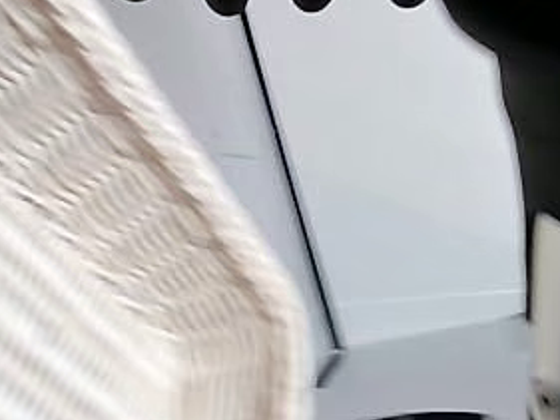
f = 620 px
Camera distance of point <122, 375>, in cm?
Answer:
30.3 cm
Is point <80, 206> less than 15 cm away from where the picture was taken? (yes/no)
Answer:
No
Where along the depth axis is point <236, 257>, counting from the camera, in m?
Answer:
0.300 m
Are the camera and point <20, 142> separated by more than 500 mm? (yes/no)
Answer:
No
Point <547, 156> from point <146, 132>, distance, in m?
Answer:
0.207 m
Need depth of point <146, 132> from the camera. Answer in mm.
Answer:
261 mm
